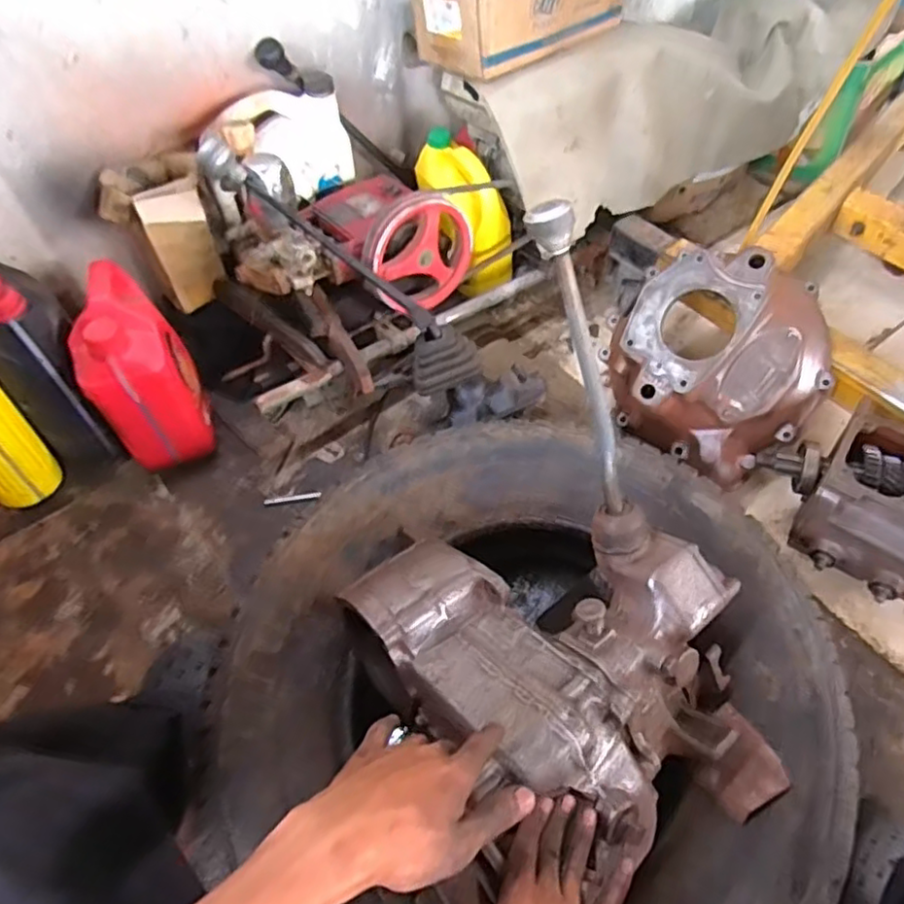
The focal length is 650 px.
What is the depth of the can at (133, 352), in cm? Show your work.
Endpoints: (86, 278), (215, 447)
Real size ≈ 32.1 cm
Size in the image = √((215 - 86)² + (447 - 278)²) = 213 px
Depth = focal length · real size / size in the image = 650 · 32.1 / 213 = 98.0 cm
